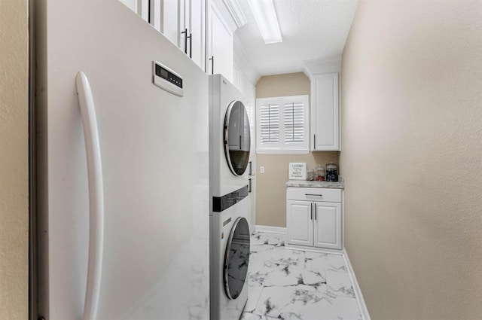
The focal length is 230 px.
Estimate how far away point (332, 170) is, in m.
3.51
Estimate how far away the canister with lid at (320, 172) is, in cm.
367.6
